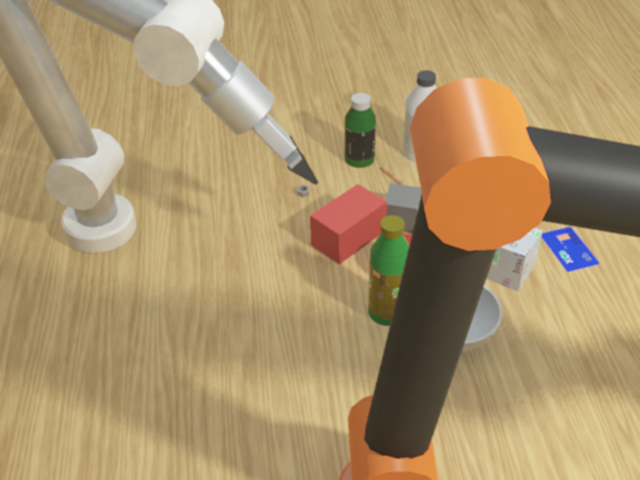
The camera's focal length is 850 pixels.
1. Can you tell how far the spot at pixel 331,284 is from the camera, in meters?
1.22 m
2. I want the one farther from the camera, the spot at pixel 563,449 or the cube at 403,203.
the cube at 403,203
3. What is the depth value of the card at 569,249, in meters?
1.26 m
4. How far away does the bottle at 386,269 sit from the point where this was shot, in meters?
1.09 m
5. What's the distance to the spot at pixel 504,255 from the camera position, in meters?
1.17 m
6. Is the spot at pixel 216,30 more in the foreground than the spot at pixel 109,161? Yes or no?
yes
